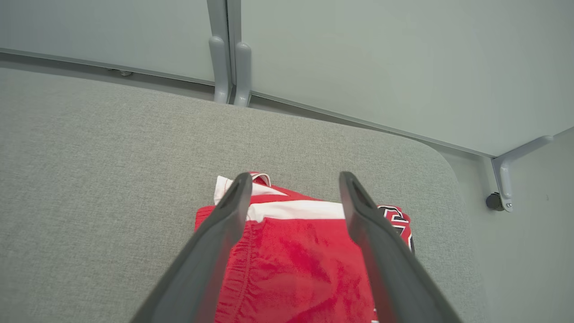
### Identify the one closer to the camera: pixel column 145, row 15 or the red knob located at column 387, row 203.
not found

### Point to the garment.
column 296, row 264

